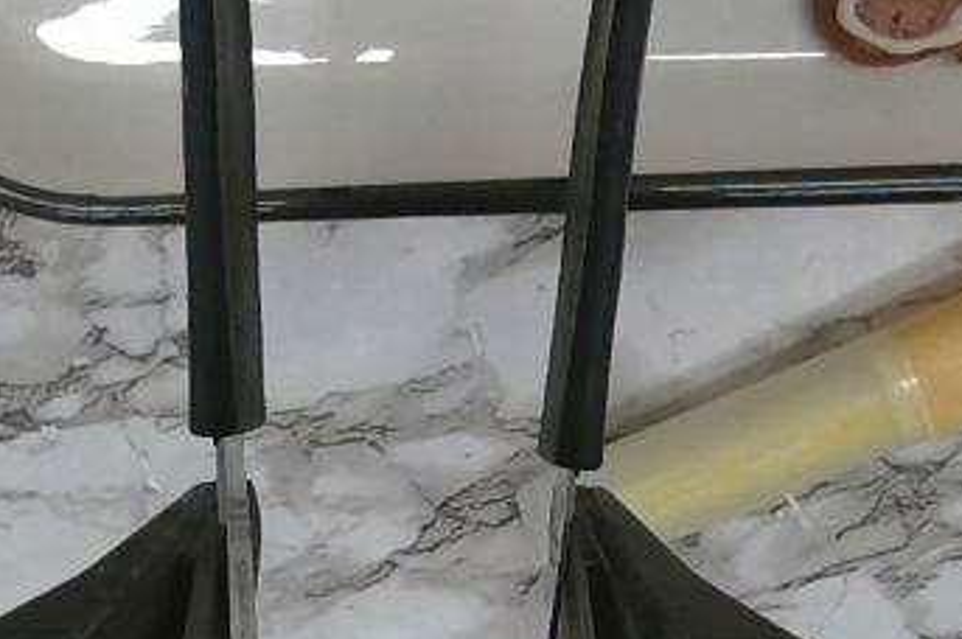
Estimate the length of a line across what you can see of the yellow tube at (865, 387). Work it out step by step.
Actual size ≈ 2.2 cm
Edges: (847, 342), (891, 449)
Size in pixels = √((891 - 847)² + (449 - 342)²) = 116 px
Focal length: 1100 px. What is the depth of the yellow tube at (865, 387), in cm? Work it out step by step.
Depth = focal length × actual size / size in pixels = 1100 × 2.2 / 116 = 20.9 cm
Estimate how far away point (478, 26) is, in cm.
19.1
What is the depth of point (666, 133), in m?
0.195
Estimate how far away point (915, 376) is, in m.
0.200
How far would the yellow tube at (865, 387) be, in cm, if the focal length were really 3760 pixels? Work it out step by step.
Depth = focal length × actual size / size in pixels = 3760 × 2.2 / 116 = 71.3 cm
